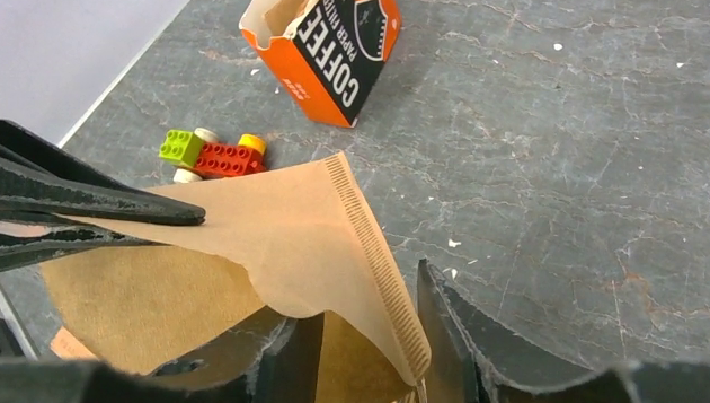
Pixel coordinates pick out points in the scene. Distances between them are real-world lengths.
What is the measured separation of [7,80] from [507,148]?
2.067ft

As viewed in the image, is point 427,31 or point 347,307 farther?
point 427,31

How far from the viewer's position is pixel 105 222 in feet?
0.448

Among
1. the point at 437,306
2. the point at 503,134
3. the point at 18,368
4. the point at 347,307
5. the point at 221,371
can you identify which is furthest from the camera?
the point at 503,134

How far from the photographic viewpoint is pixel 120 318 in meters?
0.148

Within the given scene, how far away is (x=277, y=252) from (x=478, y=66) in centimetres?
37.4

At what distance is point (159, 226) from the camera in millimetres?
146

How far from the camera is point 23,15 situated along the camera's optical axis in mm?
619

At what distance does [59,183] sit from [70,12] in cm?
64.2

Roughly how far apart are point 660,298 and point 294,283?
1.018 feet

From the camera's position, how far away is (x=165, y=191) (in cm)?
17.4

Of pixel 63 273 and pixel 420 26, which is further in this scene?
pixel 420 26

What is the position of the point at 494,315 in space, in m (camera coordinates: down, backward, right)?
(0.087, -0.365, 0.107)

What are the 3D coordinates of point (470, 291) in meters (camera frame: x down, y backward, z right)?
(0.071, -0.378, 0.091)

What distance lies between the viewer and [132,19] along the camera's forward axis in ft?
2.317

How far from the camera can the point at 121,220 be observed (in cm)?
14.1

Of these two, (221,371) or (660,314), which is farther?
(660,314)

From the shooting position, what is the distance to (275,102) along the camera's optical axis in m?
0.535

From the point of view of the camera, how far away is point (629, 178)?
14.38 inches

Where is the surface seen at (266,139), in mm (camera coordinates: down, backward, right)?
(-65, -519, -92)

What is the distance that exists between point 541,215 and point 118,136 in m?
0.503

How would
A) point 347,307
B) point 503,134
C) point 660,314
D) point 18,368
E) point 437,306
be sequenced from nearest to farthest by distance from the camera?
point 18,368, point 437,306, point 347,307, point 660,314, point 503,134

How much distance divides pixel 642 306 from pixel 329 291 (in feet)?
0.957
